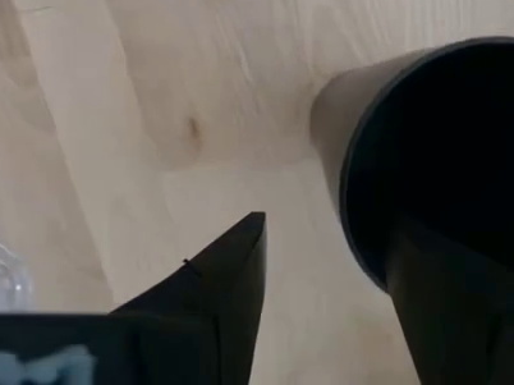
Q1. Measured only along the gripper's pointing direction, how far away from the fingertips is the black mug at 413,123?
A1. 117 mm.

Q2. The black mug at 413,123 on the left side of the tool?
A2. No.

